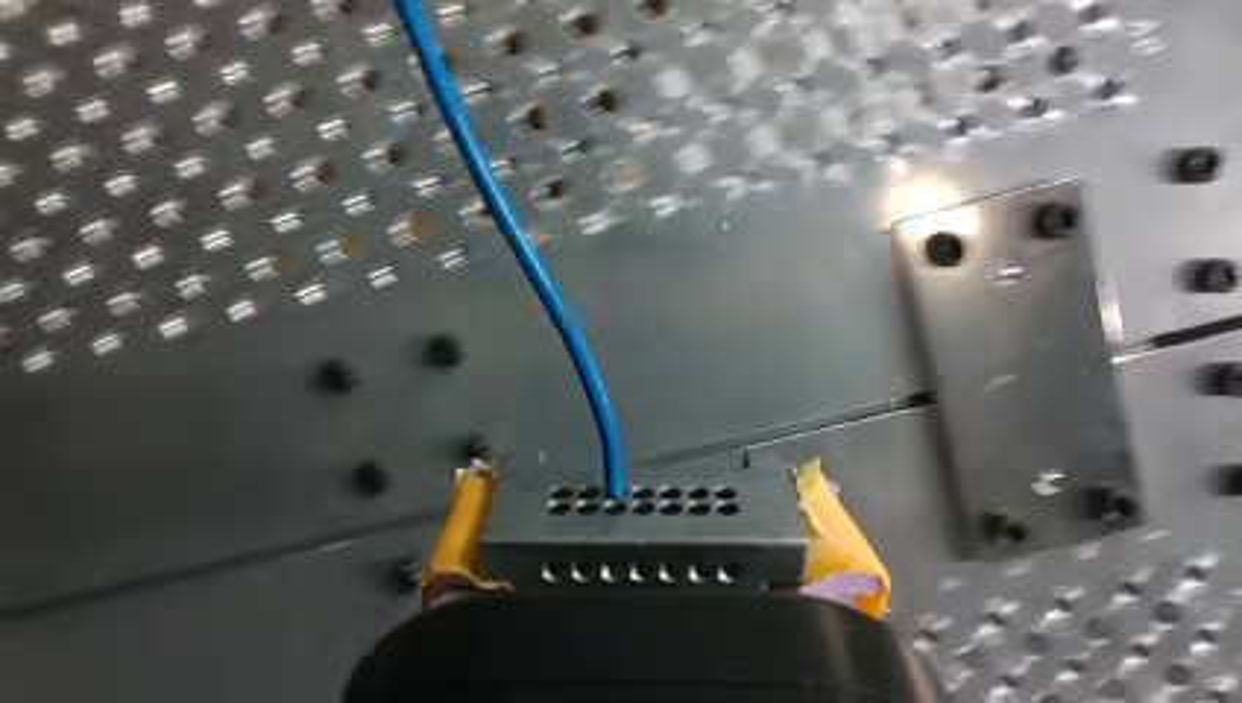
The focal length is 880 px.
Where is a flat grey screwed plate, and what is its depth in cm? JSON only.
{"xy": [1017, 364], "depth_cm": 24.2}
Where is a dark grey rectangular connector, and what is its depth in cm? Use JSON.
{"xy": [645, 516], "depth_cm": 11.4}
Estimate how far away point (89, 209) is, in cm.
23.8
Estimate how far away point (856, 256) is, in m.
0.24
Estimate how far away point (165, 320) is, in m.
0.24
